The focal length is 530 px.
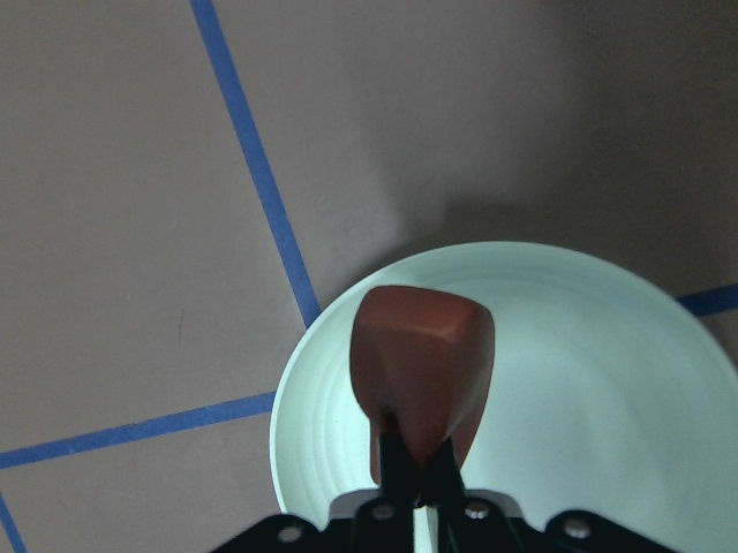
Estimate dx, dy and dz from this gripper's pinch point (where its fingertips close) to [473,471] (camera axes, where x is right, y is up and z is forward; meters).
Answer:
(0.036, -0.035, 0.097)

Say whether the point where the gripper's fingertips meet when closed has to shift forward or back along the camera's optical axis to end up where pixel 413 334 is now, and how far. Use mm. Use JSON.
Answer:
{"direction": "back", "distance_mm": 19}

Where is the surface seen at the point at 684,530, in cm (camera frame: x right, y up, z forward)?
(13.3, -10.7, 22.6)

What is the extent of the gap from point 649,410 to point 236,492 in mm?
219

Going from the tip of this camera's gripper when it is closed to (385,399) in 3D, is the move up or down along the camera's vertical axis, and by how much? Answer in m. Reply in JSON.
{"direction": "up", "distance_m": 0.024}

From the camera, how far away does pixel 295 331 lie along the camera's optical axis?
27.7cm

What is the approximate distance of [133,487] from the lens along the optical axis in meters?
0.306

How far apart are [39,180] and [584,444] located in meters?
0.304

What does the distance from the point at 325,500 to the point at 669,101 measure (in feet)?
0.774

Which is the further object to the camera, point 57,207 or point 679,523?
point 57,207

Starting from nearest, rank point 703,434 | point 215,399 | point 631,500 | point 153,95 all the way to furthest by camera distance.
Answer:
1. point 703,434
2. point 631,500
3. point 153,95
4. point 215,399

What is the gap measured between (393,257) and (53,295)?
0.629 ft

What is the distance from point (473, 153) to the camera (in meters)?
0.241

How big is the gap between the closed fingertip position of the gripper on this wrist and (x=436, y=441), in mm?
22

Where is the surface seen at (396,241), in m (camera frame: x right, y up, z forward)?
(0.011, 0.018, 0.254)

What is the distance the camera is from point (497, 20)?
23.2cm

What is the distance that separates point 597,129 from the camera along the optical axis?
23.0 centimetres

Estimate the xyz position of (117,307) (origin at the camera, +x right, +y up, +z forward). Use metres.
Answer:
(-0.138, -0.015, 0.289)

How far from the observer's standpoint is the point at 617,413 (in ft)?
0.792

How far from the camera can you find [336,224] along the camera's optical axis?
25.6 cm

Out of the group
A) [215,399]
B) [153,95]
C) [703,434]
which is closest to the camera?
[703,434]

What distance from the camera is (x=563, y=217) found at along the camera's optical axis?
0.784 feet

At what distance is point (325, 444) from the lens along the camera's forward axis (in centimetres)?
25.7

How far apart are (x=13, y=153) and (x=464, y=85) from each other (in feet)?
0.771

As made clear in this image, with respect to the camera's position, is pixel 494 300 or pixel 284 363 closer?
pixel 494 300

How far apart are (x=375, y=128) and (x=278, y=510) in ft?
0.696
